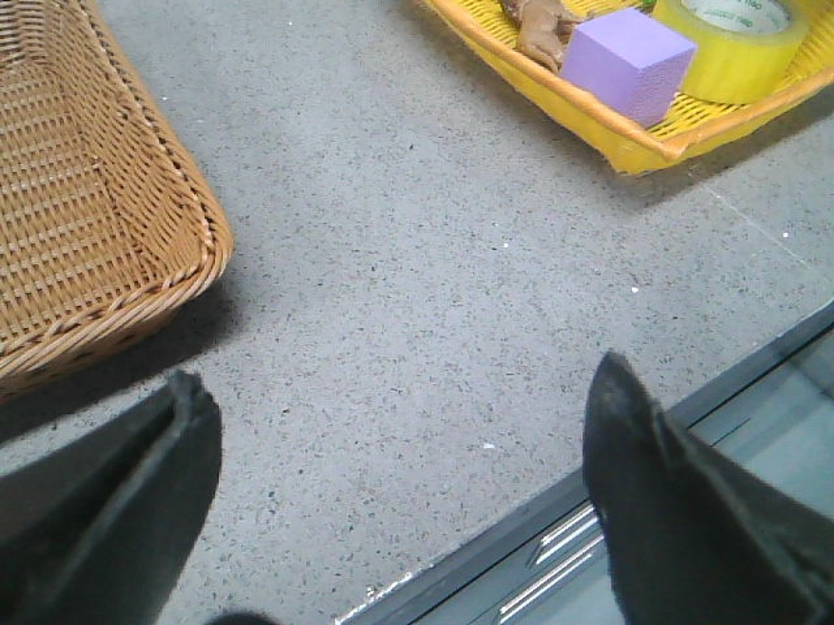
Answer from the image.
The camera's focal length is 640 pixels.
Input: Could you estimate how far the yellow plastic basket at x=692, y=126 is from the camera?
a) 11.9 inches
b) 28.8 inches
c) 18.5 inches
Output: c
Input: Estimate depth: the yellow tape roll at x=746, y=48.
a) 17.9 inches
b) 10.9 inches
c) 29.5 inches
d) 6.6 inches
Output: a
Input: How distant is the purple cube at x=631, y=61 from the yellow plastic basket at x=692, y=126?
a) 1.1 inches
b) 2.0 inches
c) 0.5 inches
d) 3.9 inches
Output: d
